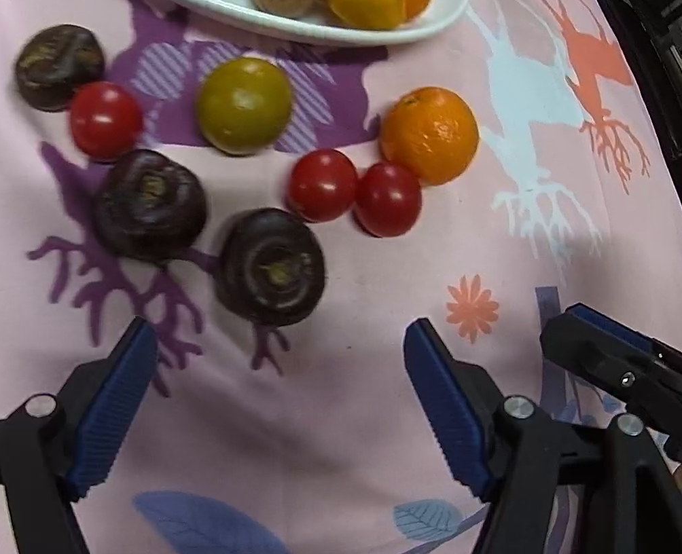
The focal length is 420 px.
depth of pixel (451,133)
170 millimeters.

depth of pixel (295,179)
161 millimeters.

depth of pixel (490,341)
209 millimeters.

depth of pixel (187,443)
144 millimeters.

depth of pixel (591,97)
290 millimeters.

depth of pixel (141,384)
98 millimeters.

